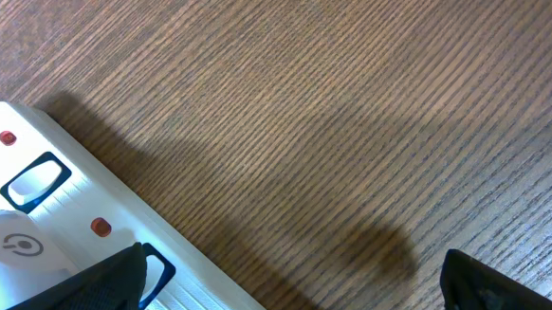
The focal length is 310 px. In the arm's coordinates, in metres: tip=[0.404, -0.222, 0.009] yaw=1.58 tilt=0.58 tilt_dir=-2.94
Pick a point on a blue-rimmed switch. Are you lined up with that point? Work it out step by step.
Blue-rimmed switch: at (160, 271)
Spot straight below the gripper: (300, 251)
Gap right in the image ≈ -0.046 m
Gap up in the image ≈ -0.006 m
Image right, in the arm's axes = (cos(yaw), sin(yaw)) = (cos(1.58), sin(1.58)) = (-0.009, 1.000)
Image up, in the arm's axes = (-sin(yaw), cos(yaw)) = (-1.000, -0.009)
Move = gap right × image right + gap up × image up = -0.046 × (-0.009, 1.000) + (-0.006) × (-1.000, -0.009) = (0.006, -0.046) m
Target = tip + move = (0.404, -0.222) + (0.006, -0.046) = (0.410, -0.268) m
Distance to move = √(0.006² + (-0.046)²) = 0.046 m
Lined up (within 0.02 m)? 0.046 ≥ 0.02, so no
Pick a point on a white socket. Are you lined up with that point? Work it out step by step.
White socket: at (50, 209)
Spot straight below the gripper: (300, 251)
Gap right in the image ≈ -0.090 m
Gap up in the image ≈ 0.015 m
Image right, in the arm's axes = (cos(yaw), sin(yaw)) = (cos(1.58), sin(1.58)) = (-0.009, 1.000)
Image up, in the arm's axes = (-sin(yaw), cos(yaw)) = (-1.000, -0.009)
Move = gap right × image right + gap up × image up = -0.090 × (-0.009, 1.000) + 0.015 × (-1.000, -0.009) = (-0.014, -0.090) m
Target = tip + move = (0.404, -0.222) + (-0.014, -0.090) = (0.390, -0.312) m
Distance to move = √((-0.014)² + (-0.090)²) = 0.091 m
Lined up (within 0.02 m)? 0.091 ≥ 0.02, so no
